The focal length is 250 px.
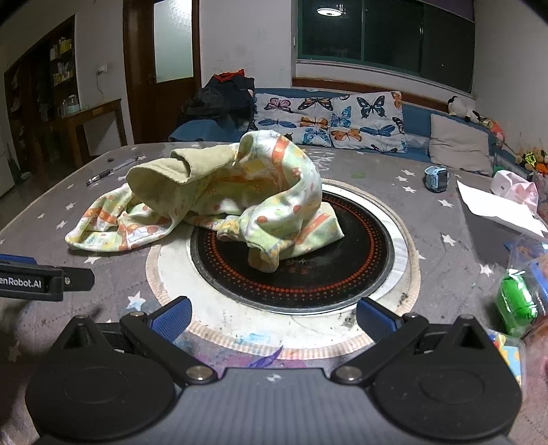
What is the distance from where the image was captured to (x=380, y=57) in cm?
197.4

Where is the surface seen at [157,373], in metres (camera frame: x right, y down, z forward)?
(-0.029, 0.033, 0.051)

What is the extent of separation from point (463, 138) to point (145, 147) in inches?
82.78

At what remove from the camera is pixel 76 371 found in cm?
4.3

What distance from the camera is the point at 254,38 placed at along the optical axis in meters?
1.569

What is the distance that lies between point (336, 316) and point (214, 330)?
9.7 cm

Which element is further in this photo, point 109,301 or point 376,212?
point 376,212

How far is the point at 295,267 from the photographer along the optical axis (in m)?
0.245

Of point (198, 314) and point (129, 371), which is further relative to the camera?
point (198, 314)

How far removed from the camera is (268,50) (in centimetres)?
162.5

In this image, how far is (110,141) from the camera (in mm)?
2246

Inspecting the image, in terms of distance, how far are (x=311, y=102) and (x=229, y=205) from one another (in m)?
1.671

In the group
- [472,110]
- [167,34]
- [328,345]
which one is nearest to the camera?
[328,345]

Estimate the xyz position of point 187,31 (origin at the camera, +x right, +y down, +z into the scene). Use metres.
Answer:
(-0.837, -1.970, 1.711)

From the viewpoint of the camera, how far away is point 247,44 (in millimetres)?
1604

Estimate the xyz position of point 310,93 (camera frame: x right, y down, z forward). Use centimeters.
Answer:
(25.7, -107.4, 166.1)

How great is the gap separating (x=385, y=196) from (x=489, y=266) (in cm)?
19.5

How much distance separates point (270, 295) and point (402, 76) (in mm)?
2646

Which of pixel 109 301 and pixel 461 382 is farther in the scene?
pixel 109 301

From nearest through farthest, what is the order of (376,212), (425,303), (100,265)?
(425,303) < (100,265) < (376,212)

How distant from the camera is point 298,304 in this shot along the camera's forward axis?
208 mm

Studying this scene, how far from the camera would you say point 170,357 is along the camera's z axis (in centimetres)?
6.1

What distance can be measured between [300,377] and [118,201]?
1.057 ft
